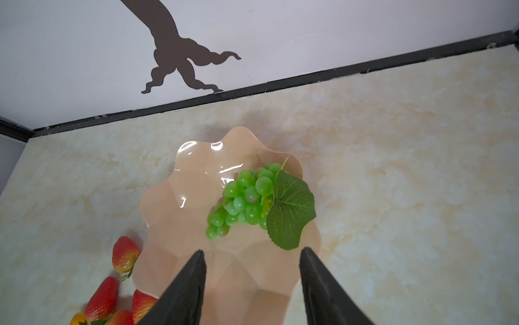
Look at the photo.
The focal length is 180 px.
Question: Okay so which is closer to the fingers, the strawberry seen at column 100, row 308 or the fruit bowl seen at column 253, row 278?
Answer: the fruit bowl

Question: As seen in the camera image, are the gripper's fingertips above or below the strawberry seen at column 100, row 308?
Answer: above

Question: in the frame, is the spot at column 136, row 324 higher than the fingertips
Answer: no

